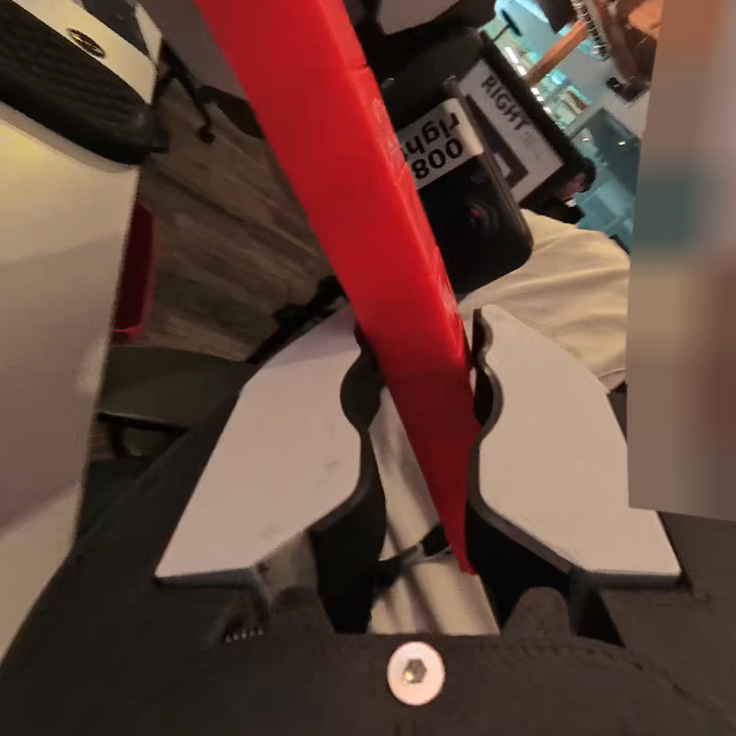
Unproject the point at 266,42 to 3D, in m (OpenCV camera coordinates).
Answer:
(-0.016, -0.053, 0.077)

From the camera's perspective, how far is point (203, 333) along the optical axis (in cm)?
145.9

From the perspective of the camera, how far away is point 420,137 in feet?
0.672

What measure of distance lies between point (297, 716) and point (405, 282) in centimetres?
7.4

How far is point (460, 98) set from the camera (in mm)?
199

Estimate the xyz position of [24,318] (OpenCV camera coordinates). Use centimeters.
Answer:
(-18.0, -2.9, 28.4)

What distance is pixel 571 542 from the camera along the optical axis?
0.065m

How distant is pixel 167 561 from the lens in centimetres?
6.9

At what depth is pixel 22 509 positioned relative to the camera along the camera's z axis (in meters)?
0.232

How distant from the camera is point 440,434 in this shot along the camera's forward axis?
0.122 metres

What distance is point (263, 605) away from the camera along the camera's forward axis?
6.8 centimetres

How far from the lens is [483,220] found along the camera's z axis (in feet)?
0.630

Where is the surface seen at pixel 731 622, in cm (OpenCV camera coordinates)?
(4.5, 3.1, 5.4)
